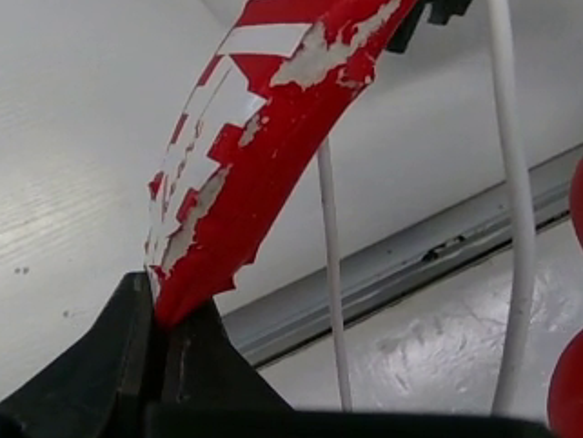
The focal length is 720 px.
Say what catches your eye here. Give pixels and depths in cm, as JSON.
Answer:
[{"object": "red headband", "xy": [275, 80], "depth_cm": 10.4}]

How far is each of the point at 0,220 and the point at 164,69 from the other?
0.487ft

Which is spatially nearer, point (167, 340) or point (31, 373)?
point (167, 340)

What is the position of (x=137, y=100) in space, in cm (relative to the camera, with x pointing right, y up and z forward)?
(-10.4, 8.0, 47.1)

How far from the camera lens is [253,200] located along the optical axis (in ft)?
0.365

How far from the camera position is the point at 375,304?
19.95 inches

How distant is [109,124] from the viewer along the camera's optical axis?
46.7 centimetres

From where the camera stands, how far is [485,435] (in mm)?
35

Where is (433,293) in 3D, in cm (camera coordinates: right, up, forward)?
(9.6, -5.1, 50.9)

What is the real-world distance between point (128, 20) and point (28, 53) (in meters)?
0.071

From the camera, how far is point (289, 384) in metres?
0.483

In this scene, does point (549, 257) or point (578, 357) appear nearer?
point (578, 357)

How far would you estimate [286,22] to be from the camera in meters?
0.107

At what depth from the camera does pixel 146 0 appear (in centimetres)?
47.5

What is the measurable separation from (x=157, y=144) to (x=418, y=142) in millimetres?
184

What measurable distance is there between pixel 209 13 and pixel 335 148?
126 mm

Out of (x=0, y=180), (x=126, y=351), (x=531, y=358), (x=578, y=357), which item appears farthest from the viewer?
(x=531, y=358)

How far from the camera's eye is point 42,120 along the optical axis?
1.497 ft
